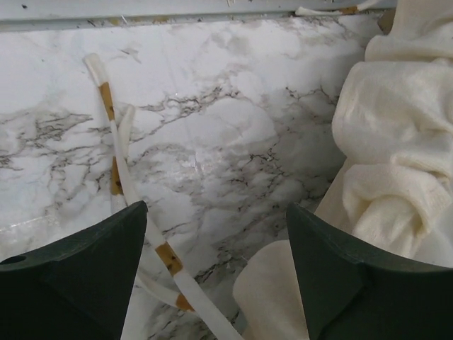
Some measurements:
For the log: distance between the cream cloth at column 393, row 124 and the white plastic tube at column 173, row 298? about 22.8 cm
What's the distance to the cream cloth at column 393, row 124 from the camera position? about 20.9 cm
